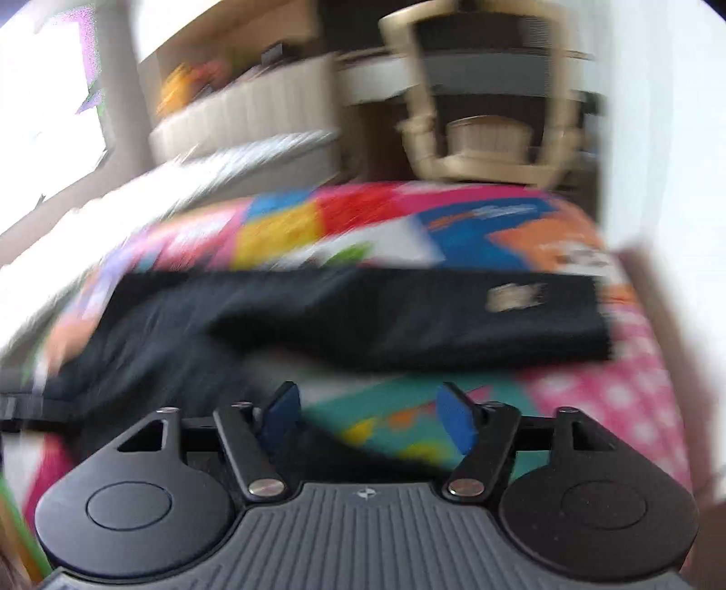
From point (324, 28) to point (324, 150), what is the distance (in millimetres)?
772

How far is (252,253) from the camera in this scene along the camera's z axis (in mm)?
342

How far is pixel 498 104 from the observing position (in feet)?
2.31

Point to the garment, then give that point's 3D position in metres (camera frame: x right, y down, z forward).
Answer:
(409, 318), at (0.026, 0.006, 0.219)

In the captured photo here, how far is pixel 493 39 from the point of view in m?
0.56

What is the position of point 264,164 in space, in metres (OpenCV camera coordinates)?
(-0.304, -0.425, 0.899)

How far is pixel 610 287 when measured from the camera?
22.8 centimetres

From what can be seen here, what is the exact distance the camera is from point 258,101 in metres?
1.20

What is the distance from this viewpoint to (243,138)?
133.6 centimetres

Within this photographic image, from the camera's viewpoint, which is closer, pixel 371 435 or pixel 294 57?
pixel 371 435

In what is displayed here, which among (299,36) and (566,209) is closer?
(566,209)

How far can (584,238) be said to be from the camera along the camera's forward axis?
0.953 ft

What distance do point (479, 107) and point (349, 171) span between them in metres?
0.64

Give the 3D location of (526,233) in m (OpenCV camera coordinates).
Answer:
(0.148, -0.071, 0.289)

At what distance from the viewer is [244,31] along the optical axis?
1.45 m

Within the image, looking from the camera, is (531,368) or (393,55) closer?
(531,368)

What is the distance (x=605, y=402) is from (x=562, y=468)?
0.410 feet

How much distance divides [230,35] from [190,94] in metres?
0.51
